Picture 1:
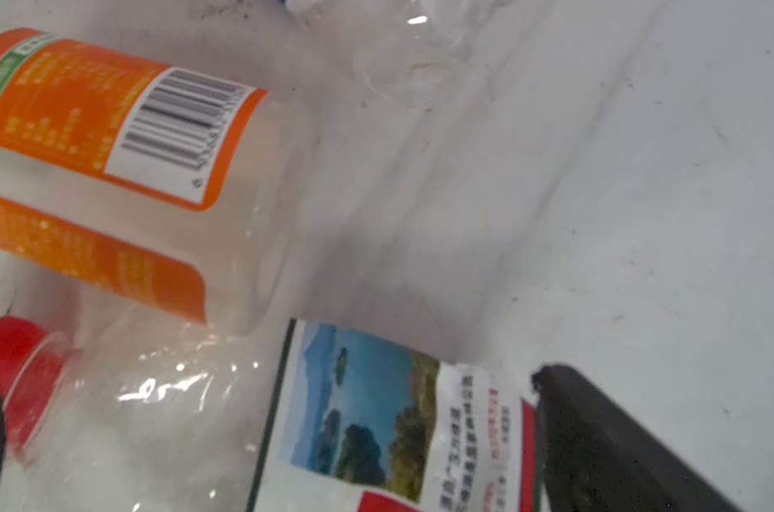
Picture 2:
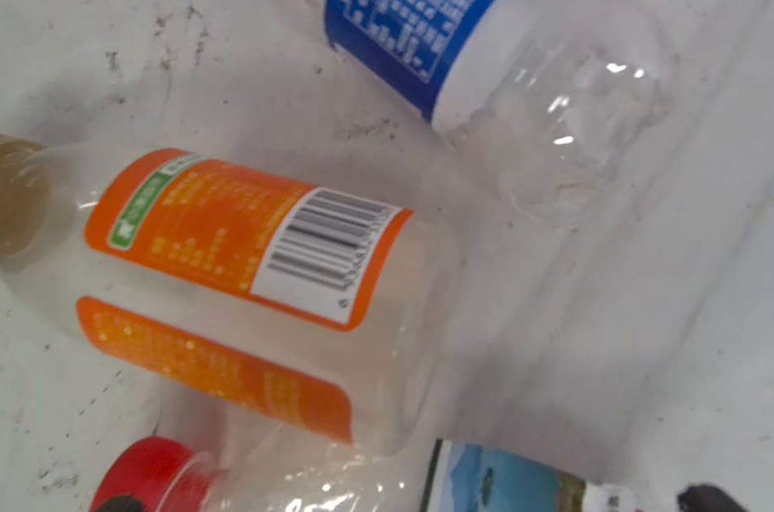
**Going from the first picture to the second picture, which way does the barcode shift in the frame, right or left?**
right

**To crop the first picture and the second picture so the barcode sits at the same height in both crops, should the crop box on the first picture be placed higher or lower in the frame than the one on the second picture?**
higher

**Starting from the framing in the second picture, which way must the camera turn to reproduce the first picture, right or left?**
right

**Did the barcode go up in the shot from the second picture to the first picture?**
yes

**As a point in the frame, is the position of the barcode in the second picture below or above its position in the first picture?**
below

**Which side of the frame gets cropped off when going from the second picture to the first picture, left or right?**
left

